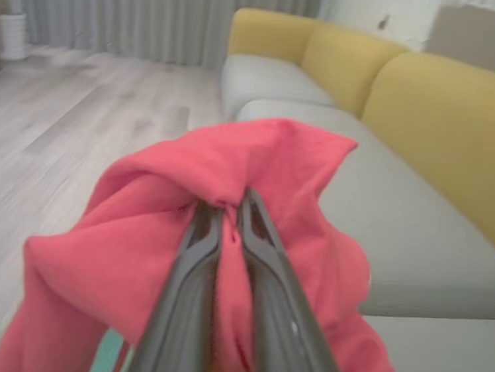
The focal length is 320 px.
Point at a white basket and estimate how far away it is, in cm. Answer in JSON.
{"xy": [12, 22], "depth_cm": 243.8}
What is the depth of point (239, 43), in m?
2.544
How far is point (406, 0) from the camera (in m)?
1.805
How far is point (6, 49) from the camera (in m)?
2.517
